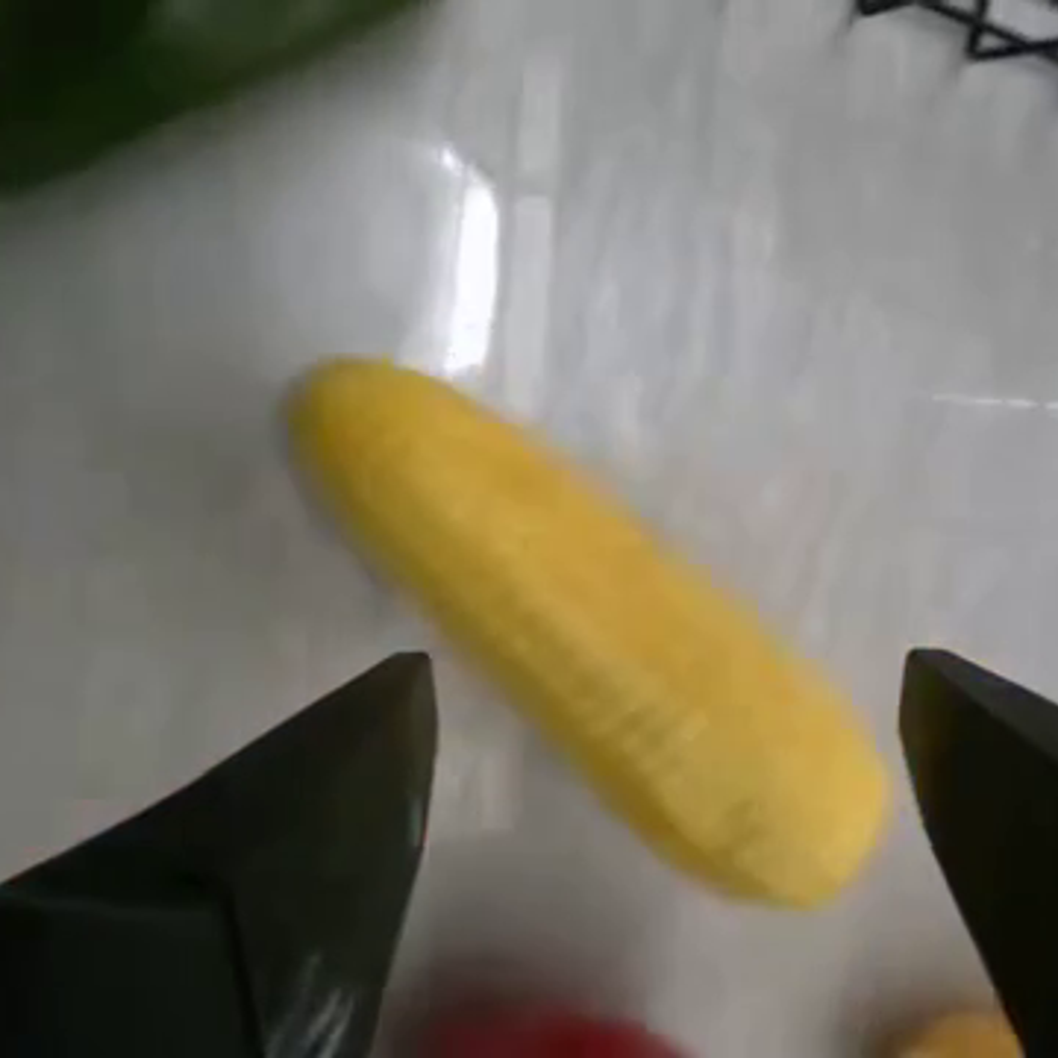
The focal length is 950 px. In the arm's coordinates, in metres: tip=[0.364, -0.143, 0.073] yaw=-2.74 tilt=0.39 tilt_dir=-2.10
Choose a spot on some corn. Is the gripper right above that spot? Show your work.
Corn: at (586, 674)
Where the gripper would land: (540, 606)
Gap right in the image ~ 0.009 m
Gap up in the image ~ -0.012 m
Image right, in the arm's axes = (cos(yaw), sin(yaw)) = (cos(-2.74), sin(-2.74)) = (-0.920, -0.391)
Image up, in the arm's axes = (-sin(yaw), cos(yaw)) = (0.391, -0.920)
Move = gap right * image right + gap up * image up = 0.009 * (-0.920, -0.391) + (-0.012) * (0.391, -0.920) = (-0.013, 0.008) m
New position = tip + move = (0.364, -0.143) + (-0.013, 0.008) = (0.351, -0.135) m
Distance to move = sqrt((-0.013)**2 + 0.008**2) = 0.015 m
Lined up (within 0.02 m)? 0.015 < 0.02, so yes
